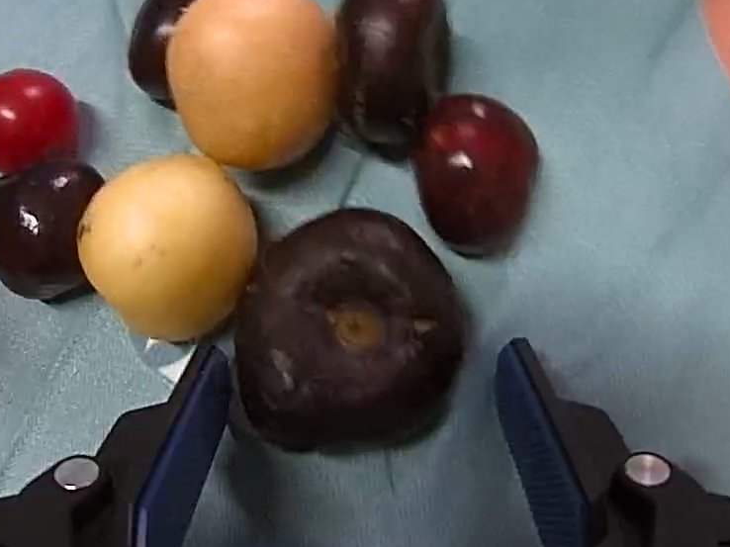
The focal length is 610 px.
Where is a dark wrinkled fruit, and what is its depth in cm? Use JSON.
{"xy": [352, 319], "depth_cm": 10.9}
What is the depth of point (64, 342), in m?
0.132
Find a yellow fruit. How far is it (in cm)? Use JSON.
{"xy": [165, 238], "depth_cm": 10.8}
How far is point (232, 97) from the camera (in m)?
0.118
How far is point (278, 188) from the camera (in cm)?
14.3
